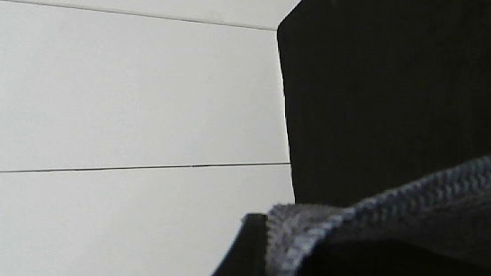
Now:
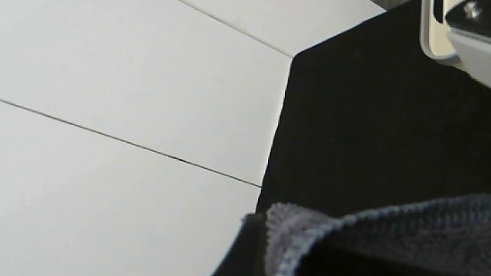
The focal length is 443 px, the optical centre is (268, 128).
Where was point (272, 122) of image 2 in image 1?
[278, 99]
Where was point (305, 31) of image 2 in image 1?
out of view
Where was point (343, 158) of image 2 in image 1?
[354, 108]
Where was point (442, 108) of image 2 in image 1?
[430, 24]
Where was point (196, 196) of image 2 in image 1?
[232, 193]
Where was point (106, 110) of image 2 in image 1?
[120, 144]
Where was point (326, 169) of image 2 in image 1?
[343, 124]
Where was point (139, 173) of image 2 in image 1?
[172, 191]
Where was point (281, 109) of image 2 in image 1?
[282, 83]
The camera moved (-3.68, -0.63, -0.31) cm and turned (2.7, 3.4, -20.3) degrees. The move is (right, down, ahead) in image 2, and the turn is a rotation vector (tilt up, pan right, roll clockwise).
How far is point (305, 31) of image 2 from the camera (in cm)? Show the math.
Same point in image 1: out of view, so can't triangulate
Estimated depth ≈ 136.5 cm
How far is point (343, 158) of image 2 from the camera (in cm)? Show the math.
Same point in image 1: (354, 108)
Lens distortion: small
Corrected for the turn = (354, 108) rotated by (-2.7, -3.4, 20.3) degrees = (326, 155)
Disparity in x = 326 − 343 = -17 px
Pixels from centre = 326 − 268 = 58 px
Depth = (focal length × move right − pixels from centre × move ahead) / disparity = (443 × (-3.68) − 58 × (-0.31)) / (-17) = (-1630.24 − (-17.98)) / (-17) = -1612.26 / (-17) = 94.8 cm
